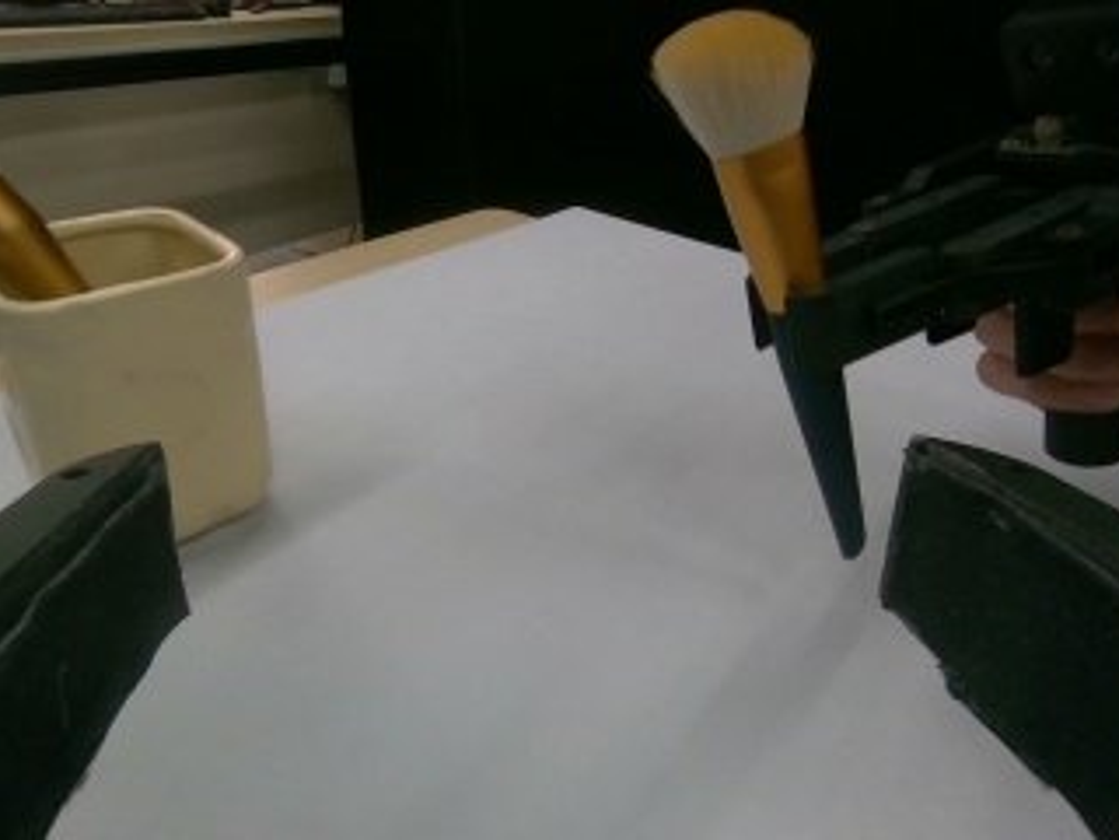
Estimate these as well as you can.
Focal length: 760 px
Would it be false to say the cream square cup located at 124,358 is to the right of the gold ferrule located at 767,183 from the camera's view?
yes

To move the cream square cup located at 124,358 onto the spot of the gold ferrule located at 767,183 by the shortest path, which way does it go in the image, right or left?
right

